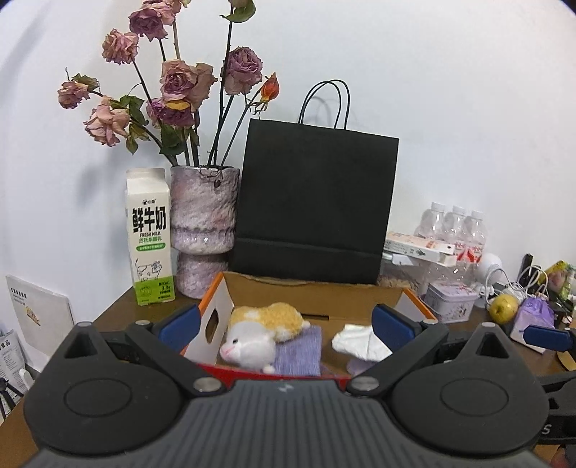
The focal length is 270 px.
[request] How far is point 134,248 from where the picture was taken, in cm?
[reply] about 39 cm
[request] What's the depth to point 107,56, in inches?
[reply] about 11 in
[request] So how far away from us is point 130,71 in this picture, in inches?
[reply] about 18 in
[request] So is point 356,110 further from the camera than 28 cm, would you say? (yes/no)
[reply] yes
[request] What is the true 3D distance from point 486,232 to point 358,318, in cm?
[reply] about 42 cm
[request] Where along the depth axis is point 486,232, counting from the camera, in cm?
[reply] about 54 cm
